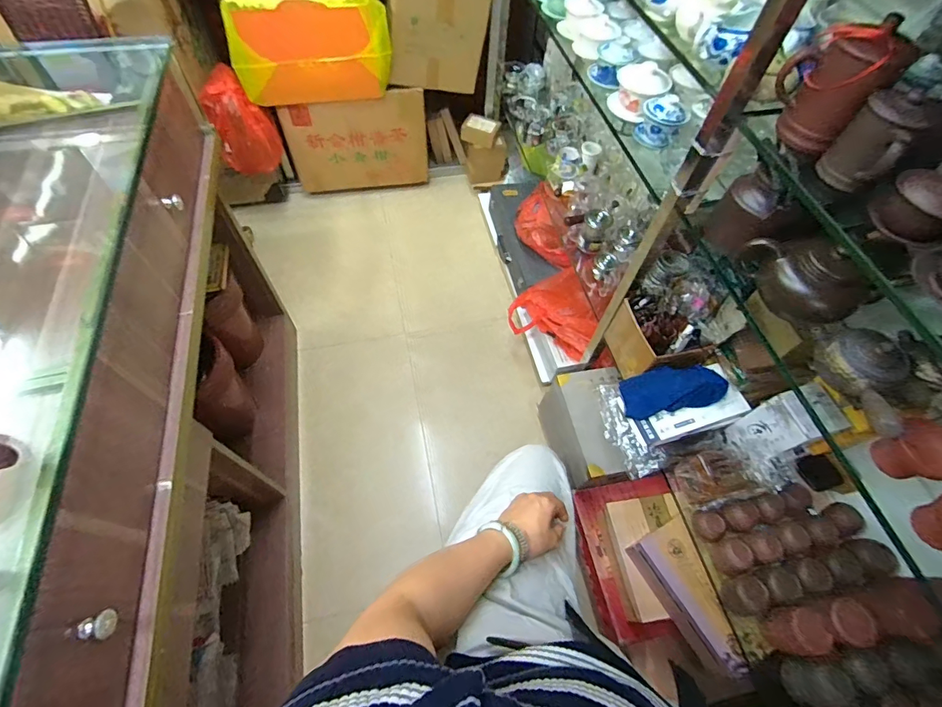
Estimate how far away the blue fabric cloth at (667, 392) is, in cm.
88.0
